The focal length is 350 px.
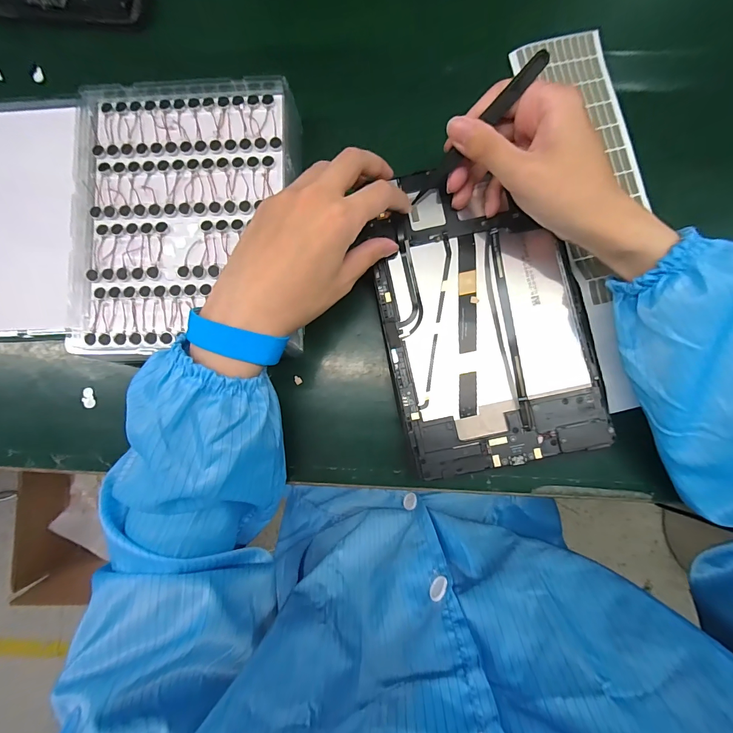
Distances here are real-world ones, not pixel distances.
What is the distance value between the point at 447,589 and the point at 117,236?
0.387 metres

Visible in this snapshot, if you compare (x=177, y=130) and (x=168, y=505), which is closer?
(x=168, y=505)

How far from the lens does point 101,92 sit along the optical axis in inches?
11.48

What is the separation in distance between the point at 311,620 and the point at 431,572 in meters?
0.108

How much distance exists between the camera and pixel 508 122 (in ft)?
0.823

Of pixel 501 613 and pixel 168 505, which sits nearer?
pixel 168 505

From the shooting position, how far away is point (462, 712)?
0.194 m

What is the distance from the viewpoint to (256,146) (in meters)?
0.285

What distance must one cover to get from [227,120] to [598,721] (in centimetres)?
46.6

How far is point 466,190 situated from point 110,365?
1.106ft

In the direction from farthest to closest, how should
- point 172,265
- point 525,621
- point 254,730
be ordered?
1. point 172,265
2. point 525,621
3. point 254,730

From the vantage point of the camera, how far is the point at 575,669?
213 mm

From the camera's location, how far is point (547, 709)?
0.196 meters

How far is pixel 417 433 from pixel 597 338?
0.168 metres

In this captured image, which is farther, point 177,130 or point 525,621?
point 177,130

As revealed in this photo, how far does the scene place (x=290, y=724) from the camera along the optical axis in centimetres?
22.2

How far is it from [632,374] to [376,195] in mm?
220

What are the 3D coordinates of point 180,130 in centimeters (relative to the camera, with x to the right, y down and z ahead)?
(-15.1, -19.0, 28.9)

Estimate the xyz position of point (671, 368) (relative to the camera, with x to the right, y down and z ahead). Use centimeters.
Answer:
(19.8, 0.2, 23.2)

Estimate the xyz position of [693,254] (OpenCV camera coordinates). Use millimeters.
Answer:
(198, -67, 218)

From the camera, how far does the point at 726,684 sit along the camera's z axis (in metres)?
0.181

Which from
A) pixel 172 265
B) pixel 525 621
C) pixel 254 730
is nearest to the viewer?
pixel 254 730

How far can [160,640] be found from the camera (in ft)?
0.762
